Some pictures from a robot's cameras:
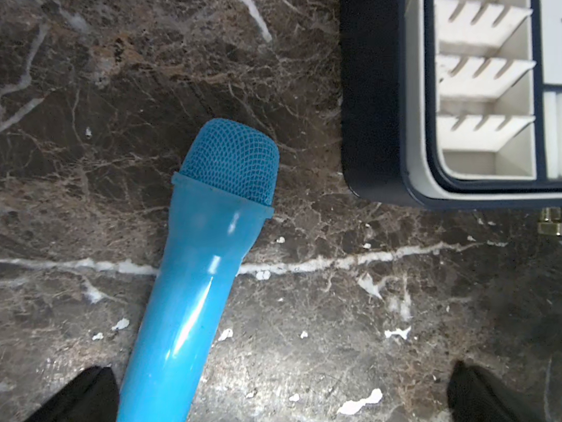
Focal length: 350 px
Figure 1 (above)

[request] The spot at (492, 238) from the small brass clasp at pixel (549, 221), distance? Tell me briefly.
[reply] Just about 1.9 inches.
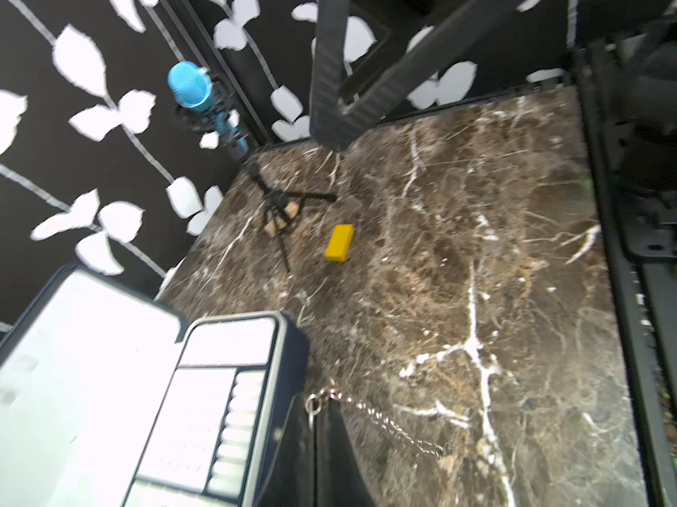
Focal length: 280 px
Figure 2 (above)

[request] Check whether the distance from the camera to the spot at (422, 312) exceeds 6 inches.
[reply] yep
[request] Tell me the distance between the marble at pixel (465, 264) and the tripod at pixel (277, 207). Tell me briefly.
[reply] It's about 11.6 inches.
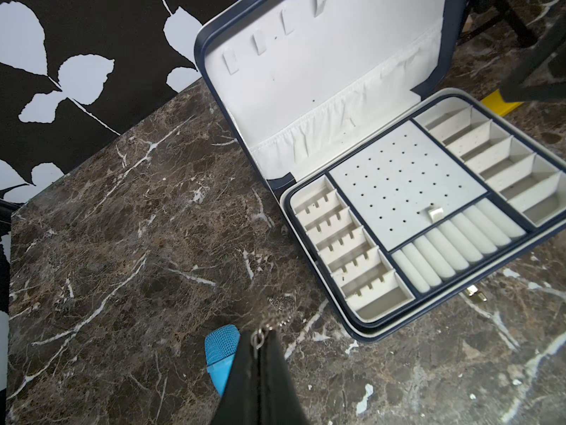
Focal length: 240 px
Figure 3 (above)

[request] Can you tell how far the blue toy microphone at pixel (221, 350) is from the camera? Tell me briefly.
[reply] The depth is 10.0 inches.
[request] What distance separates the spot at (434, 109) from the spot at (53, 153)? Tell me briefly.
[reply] They're about 26.7 inches apart.
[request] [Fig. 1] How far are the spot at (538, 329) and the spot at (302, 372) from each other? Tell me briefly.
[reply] It comes to 6.9 inches.
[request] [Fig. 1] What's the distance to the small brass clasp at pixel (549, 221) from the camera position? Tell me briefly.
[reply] Close to 9.8 inches.
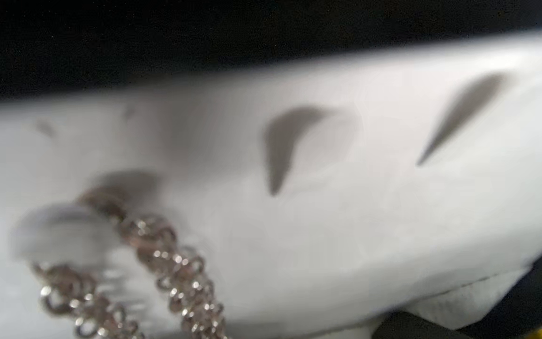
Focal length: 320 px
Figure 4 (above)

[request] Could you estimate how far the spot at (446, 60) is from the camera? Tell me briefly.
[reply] I'd say 1.7 inches.
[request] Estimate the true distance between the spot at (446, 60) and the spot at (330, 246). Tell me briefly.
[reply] Roughly 1.6 inches.
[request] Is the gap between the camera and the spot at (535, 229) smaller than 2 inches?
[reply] nope
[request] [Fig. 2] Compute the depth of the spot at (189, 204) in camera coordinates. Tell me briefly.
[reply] Looks like 26.8 inches.
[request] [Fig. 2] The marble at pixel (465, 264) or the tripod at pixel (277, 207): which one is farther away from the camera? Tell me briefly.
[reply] It's the tripod.
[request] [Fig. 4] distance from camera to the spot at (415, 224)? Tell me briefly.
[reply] That's 2.8 inches.
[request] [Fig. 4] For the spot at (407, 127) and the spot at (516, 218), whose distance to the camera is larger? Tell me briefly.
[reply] The spot at (516, 218) is further away.
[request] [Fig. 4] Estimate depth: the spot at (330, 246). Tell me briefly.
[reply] It's roughly 2.7 inches from the lens.
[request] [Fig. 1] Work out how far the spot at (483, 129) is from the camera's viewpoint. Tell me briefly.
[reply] It's roughly 6.1 inches from the lens.
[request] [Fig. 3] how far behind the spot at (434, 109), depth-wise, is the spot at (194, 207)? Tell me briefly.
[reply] My estimate is 4.0 inches.
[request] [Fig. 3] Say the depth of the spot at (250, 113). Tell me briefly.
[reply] Estimated at 8.8 inches.
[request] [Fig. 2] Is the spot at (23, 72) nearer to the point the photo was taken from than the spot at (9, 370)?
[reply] nope
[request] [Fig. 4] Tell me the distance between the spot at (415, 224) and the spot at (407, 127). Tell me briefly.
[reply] Estimated: 1.2 inches.
